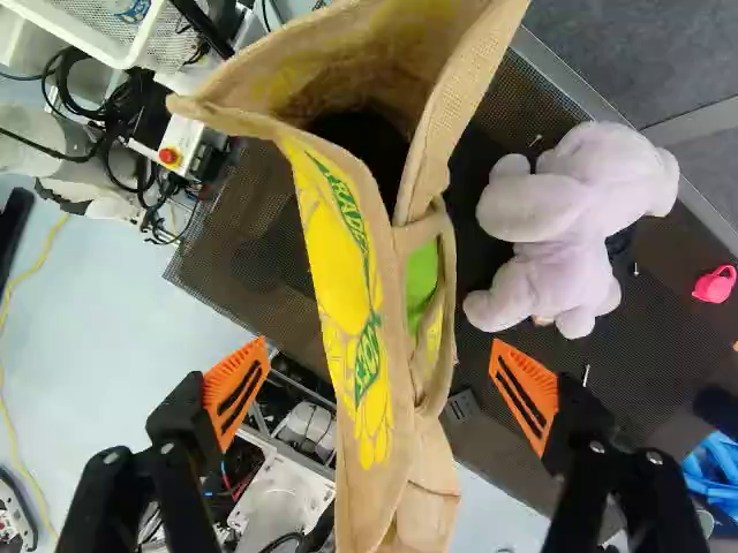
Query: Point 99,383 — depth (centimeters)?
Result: It's about 122.5cm away.
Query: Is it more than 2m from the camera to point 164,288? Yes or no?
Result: No.
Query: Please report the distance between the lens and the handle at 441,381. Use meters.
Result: I'd estimate 0.251m.
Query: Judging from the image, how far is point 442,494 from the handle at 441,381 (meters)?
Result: ~0.103m
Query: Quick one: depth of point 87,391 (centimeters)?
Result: Roughly 123.3cm.
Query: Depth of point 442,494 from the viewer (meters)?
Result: Depth: 0.252m.
